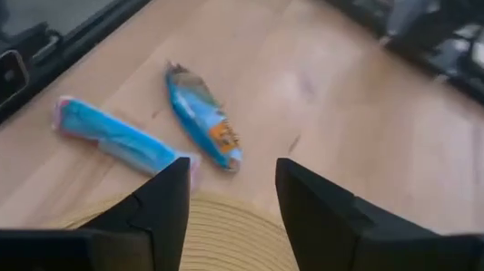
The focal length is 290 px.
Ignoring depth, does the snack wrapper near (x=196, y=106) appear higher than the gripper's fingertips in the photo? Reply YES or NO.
YES

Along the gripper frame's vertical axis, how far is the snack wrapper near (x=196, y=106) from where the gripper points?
down: 2.2 cm

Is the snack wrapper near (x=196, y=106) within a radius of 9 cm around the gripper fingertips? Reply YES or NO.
NO

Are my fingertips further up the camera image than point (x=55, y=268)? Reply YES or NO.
YES

